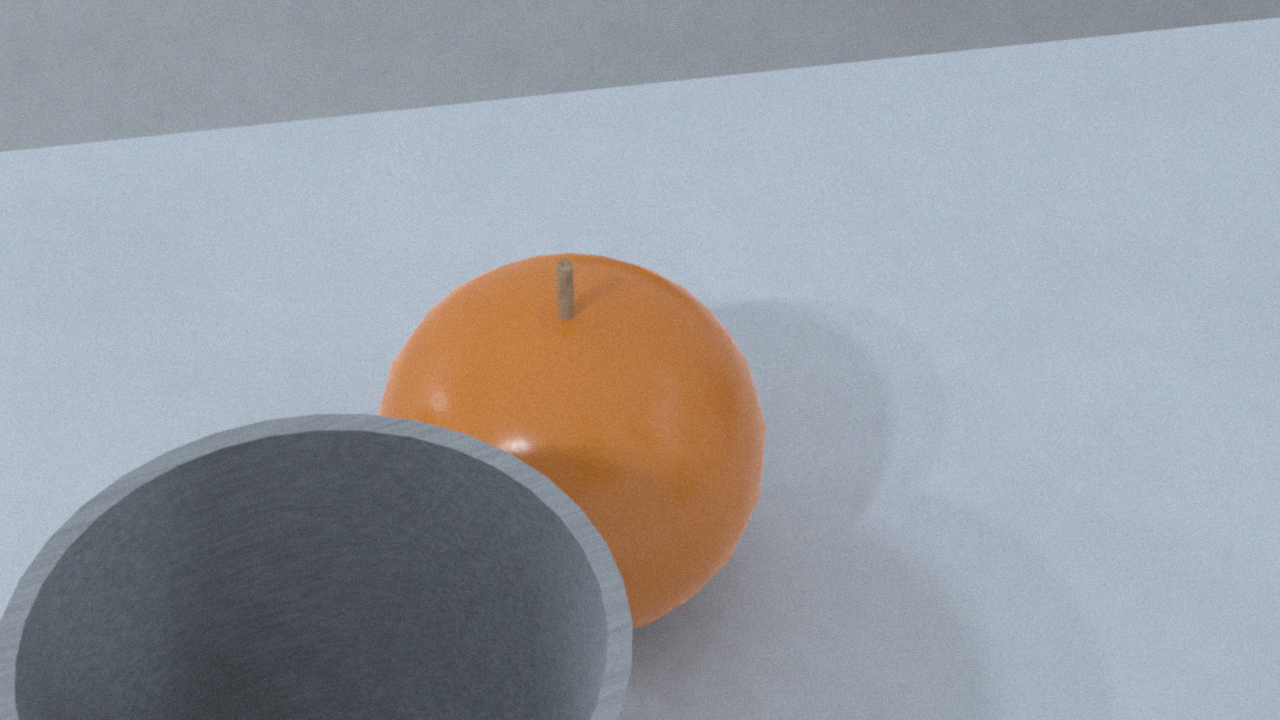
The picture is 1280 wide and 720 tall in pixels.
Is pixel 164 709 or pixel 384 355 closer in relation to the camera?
pixel 164 709

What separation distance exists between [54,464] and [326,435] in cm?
12.7

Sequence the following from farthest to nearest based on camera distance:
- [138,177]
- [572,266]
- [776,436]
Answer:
[138,177] → [776,436] → [572,266]

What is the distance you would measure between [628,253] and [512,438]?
0.11 metres

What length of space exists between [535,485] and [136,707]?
0.206 ft

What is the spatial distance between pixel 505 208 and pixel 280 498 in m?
0.16

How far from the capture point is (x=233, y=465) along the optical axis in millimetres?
323

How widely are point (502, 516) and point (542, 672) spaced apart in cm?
2.3

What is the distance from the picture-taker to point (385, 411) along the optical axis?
38.7 cm

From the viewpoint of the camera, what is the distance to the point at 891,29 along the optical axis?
60.81 inches

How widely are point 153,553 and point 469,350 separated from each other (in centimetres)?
7.1

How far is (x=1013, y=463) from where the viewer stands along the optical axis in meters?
0.43

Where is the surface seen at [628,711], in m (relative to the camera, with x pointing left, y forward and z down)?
(0.002, 0.396, 0.056)

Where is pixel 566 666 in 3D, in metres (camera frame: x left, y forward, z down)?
(0.010, 0.322, 0.040)

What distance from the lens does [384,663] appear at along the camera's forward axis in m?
0.35

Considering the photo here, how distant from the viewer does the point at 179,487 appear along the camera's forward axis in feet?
1.05

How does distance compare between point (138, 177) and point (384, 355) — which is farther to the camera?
point (138, 177)

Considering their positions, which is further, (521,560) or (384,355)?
(384,355)

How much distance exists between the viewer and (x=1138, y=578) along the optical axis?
41.6 cm

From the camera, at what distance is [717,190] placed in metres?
0.49

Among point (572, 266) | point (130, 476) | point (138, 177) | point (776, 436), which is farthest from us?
point (138, 177)

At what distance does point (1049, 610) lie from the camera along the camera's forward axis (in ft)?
1.35

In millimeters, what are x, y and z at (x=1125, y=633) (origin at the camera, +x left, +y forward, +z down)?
(-79, 407, 45)
